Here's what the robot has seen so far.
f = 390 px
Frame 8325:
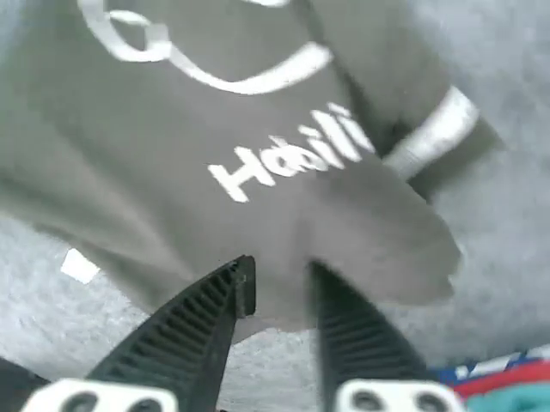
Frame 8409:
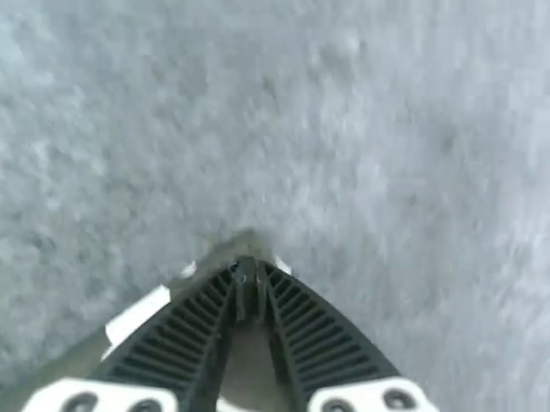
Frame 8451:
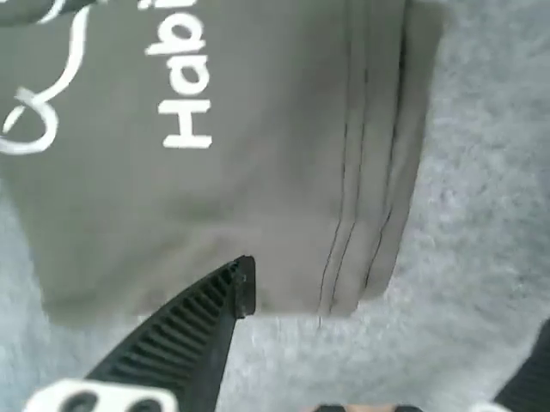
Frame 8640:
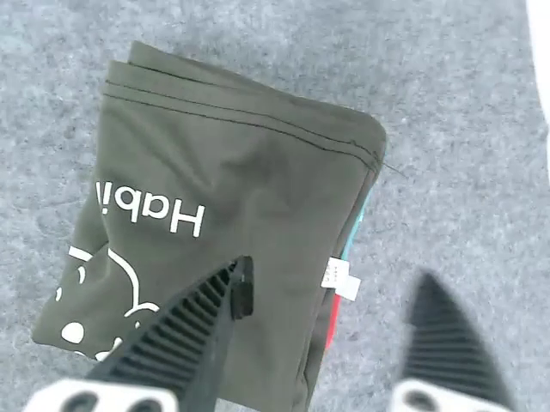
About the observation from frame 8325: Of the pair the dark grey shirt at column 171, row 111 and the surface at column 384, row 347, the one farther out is the dark grey shirt at column 171, row 111.
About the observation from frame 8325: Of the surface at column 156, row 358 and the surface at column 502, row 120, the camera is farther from the surface at column 502, row 120.
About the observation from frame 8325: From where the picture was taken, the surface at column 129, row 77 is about 14.6 cm away.
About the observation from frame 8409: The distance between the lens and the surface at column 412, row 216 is 14.7 cm.
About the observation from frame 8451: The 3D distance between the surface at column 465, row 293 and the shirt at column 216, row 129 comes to 16.3 cm.
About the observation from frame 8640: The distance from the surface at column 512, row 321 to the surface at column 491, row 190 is 12.6 cm.
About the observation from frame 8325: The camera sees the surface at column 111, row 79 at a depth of 14.6 cm.
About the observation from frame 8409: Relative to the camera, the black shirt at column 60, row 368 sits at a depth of 13.2 cm.
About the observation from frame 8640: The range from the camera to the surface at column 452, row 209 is 34.7 cm.
